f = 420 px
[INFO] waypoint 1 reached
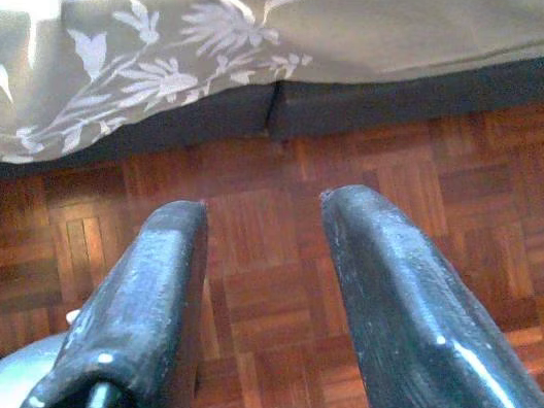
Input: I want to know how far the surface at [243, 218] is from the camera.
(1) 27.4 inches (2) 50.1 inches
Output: 1
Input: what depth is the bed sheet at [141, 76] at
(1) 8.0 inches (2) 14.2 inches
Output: 2
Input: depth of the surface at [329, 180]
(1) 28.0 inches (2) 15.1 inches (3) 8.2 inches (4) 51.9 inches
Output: 1
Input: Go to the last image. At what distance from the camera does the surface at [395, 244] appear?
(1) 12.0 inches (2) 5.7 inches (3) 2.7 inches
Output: 3
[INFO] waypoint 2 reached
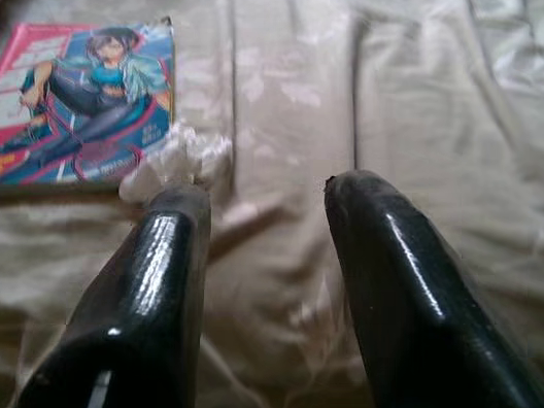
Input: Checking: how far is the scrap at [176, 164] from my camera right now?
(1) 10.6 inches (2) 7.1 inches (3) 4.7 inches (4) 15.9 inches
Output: 1
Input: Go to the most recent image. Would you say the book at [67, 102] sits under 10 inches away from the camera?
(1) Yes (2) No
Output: 2
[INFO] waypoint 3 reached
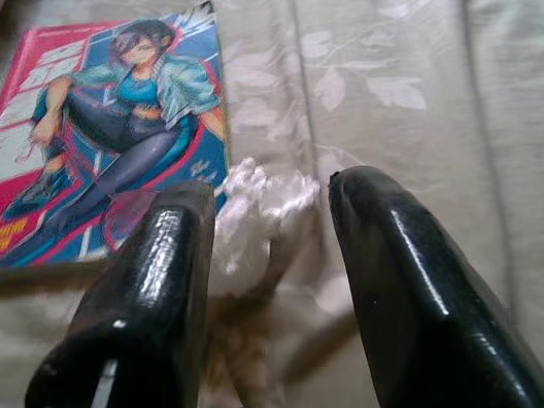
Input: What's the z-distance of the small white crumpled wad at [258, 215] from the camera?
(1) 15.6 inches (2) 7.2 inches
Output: 2
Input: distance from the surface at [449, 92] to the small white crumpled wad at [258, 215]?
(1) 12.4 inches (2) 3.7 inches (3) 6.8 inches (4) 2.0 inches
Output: 3
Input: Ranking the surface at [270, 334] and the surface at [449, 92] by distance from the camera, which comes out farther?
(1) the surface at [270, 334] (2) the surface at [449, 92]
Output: 2
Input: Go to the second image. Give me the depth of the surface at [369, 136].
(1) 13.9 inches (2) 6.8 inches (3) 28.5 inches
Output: 1
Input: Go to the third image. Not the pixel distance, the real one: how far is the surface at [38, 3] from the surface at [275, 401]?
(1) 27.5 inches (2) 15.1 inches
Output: 2
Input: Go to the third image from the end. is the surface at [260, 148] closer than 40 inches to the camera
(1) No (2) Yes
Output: 2
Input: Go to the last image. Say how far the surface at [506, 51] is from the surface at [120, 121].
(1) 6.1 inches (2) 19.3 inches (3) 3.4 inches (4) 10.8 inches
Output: 4
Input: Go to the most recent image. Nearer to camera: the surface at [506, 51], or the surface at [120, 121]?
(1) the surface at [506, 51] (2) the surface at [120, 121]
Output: 2
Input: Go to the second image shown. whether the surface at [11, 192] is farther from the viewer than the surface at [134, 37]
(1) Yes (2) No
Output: 2
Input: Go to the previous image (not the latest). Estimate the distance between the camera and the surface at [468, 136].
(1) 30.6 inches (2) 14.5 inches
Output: 2
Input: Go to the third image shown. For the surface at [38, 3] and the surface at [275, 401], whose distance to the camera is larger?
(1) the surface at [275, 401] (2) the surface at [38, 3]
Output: 2
